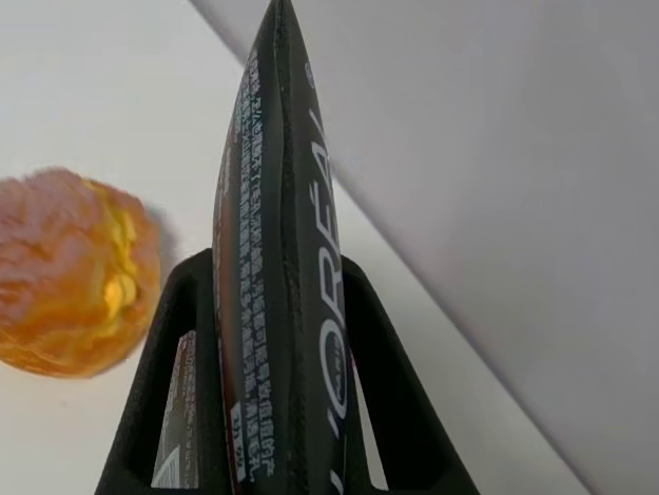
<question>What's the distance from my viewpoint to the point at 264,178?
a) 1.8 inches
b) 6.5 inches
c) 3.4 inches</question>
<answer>c) 3.4 inches</answer>
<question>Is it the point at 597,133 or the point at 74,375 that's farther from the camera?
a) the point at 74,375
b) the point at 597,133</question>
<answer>a) the point at 74,375</answer>
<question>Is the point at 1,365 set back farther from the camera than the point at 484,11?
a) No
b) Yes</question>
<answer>b) Yes</answer>
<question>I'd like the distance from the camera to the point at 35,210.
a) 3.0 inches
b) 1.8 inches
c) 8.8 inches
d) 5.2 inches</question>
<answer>c) 8.8 inches</answer>
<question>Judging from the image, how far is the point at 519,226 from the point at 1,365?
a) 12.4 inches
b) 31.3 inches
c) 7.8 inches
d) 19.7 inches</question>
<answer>c) 7.8 inches</answer>
